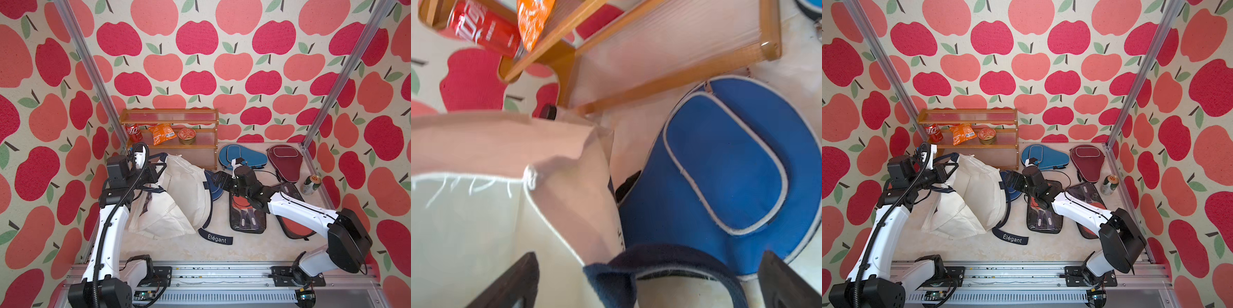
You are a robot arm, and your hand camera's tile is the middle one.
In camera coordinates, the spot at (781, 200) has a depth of 179 mm.
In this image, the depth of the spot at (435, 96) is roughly 577 mm.
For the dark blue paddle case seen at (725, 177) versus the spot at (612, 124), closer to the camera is the dark blue paddle case seen at (725, 177).
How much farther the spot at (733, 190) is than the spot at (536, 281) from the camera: 107 mm.
